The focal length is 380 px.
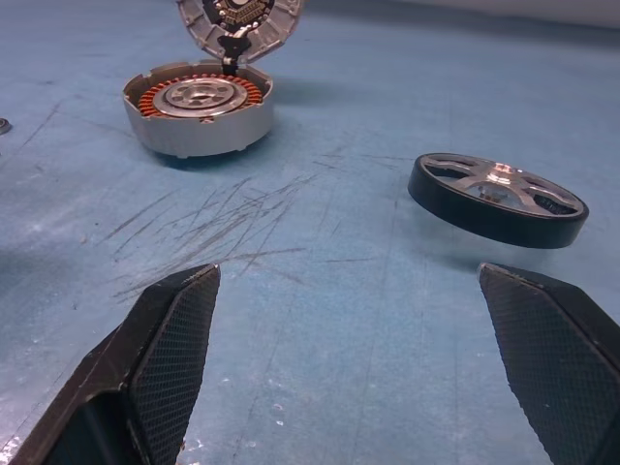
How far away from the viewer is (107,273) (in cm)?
18.1

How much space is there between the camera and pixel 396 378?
150 mm

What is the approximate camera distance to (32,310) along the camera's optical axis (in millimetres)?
165

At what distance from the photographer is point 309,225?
8.28 inches

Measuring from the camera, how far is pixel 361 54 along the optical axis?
0.397 metres

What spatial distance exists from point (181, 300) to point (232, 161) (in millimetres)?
184

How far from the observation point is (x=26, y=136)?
0.864 ft

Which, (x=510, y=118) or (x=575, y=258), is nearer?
(x=575, y=258)

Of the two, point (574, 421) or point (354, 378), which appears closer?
point (574, 421)

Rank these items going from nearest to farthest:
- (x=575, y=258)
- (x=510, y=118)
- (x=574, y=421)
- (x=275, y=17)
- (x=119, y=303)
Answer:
(x=574, y=421) → (x=119, y=303) → (x=575, y=258) → (x=275, y=17) → (x=510, y=118)

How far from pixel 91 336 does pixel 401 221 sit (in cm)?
16.3

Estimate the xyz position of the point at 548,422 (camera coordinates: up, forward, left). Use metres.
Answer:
(-0.037, 0.074, -0.048)

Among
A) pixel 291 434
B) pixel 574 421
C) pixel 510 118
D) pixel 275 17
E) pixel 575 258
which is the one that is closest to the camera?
pixel 574 421

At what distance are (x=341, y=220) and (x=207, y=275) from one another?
12.9cm

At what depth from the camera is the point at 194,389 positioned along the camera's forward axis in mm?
85

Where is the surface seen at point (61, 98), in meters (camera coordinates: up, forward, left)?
(0.109, 0.304, 0.196)

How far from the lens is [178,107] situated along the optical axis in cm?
24.0

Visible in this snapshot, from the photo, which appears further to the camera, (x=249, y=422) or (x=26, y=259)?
(x=26, y=259)

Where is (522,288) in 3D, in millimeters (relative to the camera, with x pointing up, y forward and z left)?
(-12, 83, -48)

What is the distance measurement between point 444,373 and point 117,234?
170mm

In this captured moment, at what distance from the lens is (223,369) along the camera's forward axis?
0.492 ft

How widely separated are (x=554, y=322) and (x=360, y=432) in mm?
88

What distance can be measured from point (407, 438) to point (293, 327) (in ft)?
0.198
